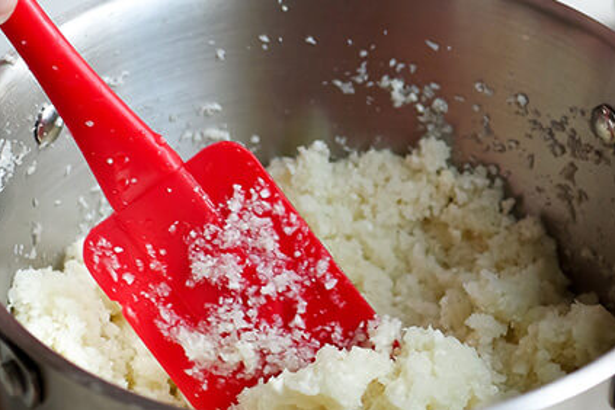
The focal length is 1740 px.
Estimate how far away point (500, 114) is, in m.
0.592
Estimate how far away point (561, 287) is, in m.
0.594
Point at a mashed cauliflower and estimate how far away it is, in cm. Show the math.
Location: (406, 269)
Edge pixels: (22, 322), (589, 295)
Size in the image = √((589 - 22)² + (322 - 295)²) = 568 px
Actual size ≈ 18.5 cm
Distance from the camera = focal length × actual size / size in the image = 1740 × 18.5 / 568 = 56.7 cm
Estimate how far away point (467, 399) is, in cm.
51.5
